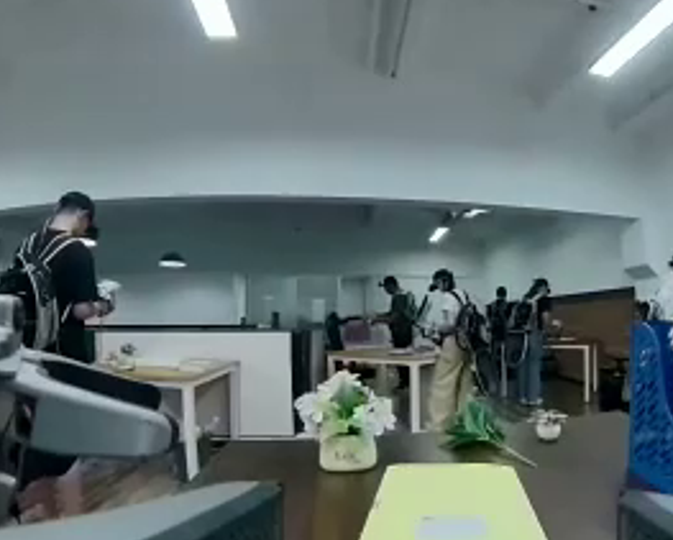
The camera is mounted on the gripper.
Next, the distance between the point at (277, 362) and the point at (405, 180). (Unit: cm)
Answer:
189cm.
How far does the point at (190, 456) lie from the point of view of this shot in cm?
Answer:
226cm.
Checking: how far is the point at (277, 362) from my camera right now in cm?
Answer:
317cm.
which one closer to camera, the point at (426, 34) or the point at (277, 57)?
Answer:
The point at (426, 34).
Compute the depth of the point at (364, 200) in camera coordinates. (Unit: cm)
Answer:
342cm.
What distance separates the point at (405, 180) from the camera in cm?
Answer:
334cm.
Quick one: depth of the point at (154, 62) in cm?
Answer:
348cm.
